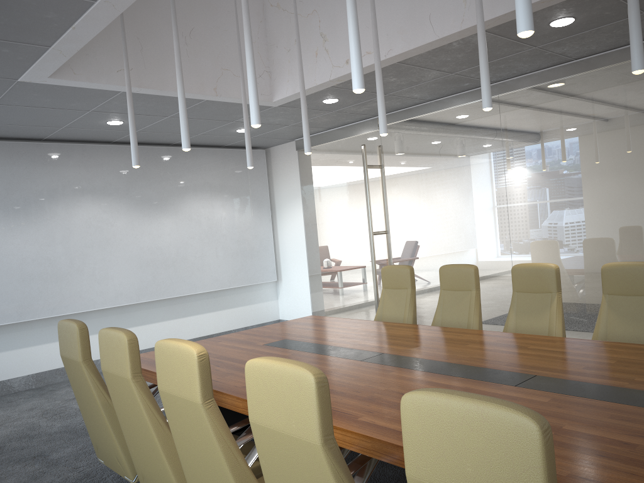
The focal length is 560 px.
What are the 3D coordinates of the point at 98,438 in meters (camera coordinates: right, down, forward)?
(-1.61, 1.42, 4.02)

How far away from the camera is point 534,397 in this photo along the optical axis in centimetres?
294

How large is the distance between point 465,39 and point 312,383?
4.24m

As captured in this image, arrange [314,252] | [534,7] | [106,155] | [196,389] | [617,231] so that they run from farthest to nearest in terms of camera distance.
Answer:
[314,252] → [106,155] → [617,231] → [534,7] → [196,389]

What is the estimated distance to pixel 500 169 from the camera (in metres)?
7.05

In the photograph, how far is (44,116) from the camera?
21.7ft

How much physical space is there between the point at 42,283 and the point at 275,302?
426 centimetres

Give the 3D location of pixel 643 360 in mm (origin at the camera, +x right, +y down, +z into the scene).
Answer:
(1982, 734, 3437)

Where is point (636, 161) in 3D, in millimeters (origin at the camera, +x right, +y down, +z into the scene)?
(3319, -845, 5880)

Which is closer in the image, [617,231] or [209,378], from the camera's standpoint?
[209,378]

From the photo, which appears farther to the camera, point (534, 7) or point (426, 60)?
point (426, 60)

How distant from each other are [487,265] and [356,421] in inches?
194

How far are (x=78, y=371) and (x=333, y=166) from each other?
20.4 feet

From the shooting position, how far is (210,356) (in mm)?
4660

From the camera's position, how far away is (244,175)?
1016cm

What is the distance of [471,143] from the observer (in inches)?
289

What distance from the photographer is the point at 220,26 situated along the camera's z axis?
6422 millimetres

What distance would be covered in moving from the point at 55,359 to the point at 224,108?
4.42 m

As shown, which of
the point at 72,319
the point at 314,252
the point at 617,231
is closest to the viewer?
the point at 72,319

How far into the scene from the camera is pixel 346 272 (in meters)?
9.29

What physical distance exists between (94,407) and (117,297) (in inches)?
195

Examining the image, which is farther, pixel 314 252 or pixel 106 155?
pixel 314 252

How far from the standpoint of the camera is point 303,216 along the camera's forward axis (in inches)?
393
